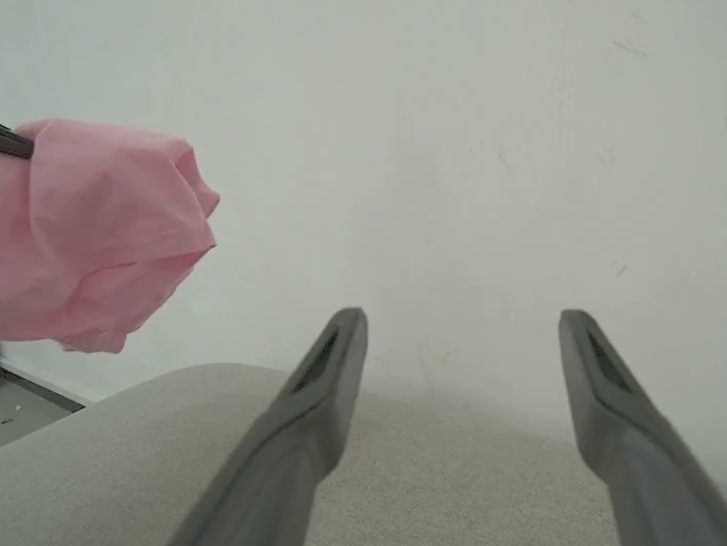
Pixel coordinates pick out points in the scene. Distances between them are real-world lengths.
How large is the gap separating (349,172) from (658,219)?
13.92 inches

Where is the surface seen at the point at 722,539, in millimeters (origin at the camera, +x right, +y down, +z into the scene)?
(44, 33, 54)

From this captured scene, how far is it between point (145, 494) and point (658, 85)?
493 millimetres

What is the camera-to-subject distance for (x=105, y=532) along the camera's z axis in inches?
13.10

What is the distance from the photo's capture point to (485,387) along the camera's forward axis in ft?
1.886

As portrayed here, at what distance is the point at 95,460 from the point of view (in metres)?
0.430

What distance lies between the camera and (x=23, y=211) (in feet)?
1.115

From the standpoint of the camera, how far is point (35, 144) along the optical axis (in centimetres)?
35.0

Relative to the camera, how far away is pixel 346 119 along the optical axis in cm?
60.6

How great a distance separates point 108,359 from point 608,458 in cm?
123.2

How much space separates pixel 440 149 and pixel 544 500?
0.363m

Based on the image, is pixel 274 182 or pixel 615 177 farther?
pixel 274 182

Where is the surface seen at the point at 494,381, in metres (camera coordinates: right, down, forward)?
(0.150, 0.125, 0.565)

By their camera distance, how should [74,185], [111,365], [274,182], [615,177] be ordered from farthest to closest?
1. [111,365]
2. [274,182]
3. [615,177]
4. [74,185]

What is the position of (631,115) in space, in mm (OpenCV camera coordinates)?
(227, -137, 405)

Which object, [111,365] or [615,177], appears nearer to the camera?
[615,177]

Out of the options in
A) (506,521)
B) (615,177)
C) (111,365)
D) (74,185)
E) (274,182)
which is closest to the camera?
(506,521)

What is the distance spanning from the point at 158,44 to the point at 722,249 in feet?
2.485

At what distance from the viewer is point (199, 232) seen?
0.375 m

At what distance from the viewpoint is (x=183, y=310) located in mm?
940

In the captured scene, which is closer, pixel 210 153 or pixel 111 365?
pixel 210 153

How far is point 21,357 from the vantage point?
57.38 inches

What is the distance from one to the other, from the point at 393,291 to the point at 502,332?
15.1cm
